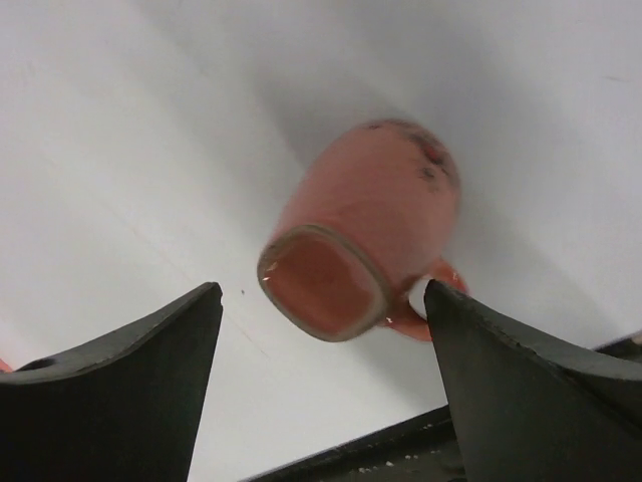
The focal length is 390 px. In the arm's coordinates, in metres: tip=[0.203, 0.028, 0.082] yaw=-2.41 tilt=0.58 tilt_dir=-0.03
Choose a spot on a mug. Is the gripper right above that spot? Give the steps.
Mug: pixel (366, 223)
Where the gripper would land: (322, 288)
Error right in the image ≈ 0.017 m
Error up in the image ≈ 0.032 m
Image right, in the arm's axes = (cos(yaw), sin(yaw)) = (cos(-2.41), sin(-2.41)) = (-0.744, -0.668)
Image up, in the arm's axes = (-sin(yaw), cos(yaw)) = (0.668, -0.744)
Move = error right · image right + error up · image up = 0.017 · (-0.744, -0.668) + 0.032 · (0.668, -0.744) = (0.009, -0.035) m
Goal = tip + move = (0.203, 0.028) + (0.009, -0.035) = (0.212, -0.007) m
Distance to move = √(0.009² + (-0.035)²) = 0.036 m
Lined up (within 0.02 m)? 0.036 ≥ 0.02, so no
